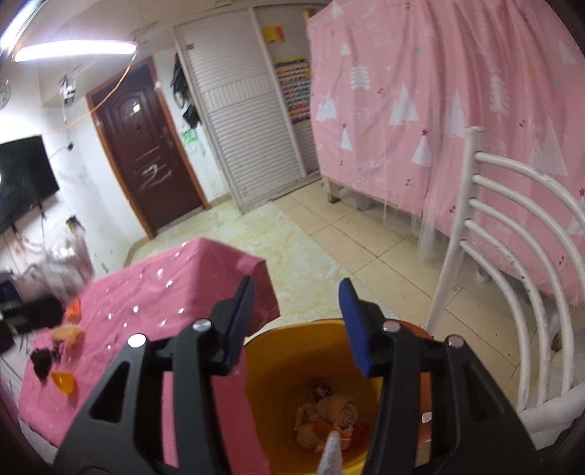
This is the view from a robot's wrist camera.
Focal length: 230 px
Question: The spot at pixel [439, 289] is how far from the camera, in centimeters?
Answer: 35.5cm.

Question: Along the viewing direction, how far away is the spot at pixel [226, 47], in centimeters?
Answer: 142.4cm.

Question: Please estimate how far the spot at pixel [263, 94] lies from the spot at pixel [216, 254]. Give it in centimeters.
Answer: 192.8cm.

